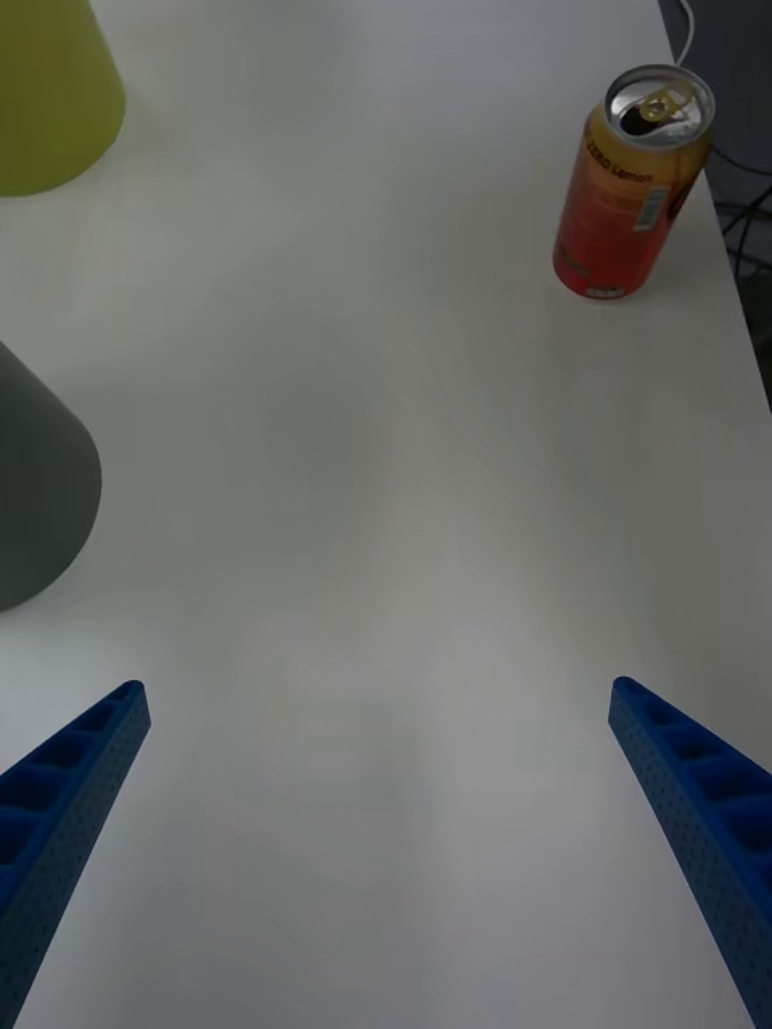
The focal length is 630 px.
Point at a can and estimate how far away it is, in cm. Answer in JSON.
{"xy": [634, 166], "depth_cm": 29.8}
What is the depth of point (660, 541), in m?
0.36
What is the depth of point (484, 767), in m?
0.34
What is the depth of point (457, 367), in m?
0.41
